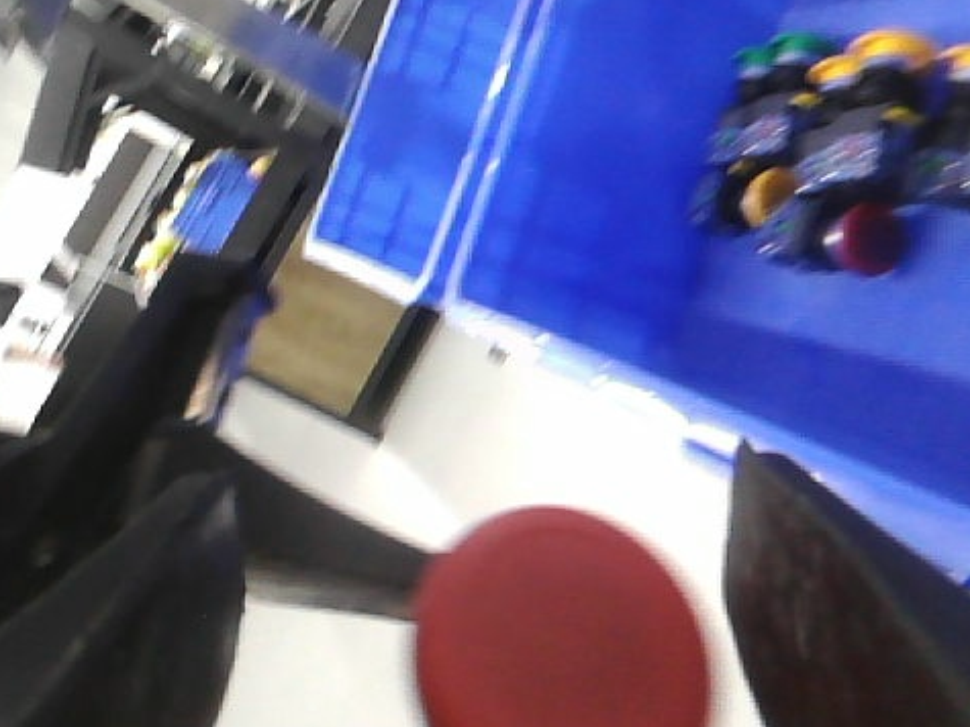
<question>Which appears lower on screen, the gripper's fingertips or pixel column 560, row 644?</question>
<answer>Pixel column 560, row 644</answer>
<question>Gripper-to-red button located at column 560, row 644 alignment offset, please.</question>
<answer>10 millimetres to the right / 21 millimetres down</answer>
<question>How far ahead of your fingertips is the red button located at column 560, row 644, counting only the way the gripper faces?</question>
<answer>About 6 millimetres</answer>
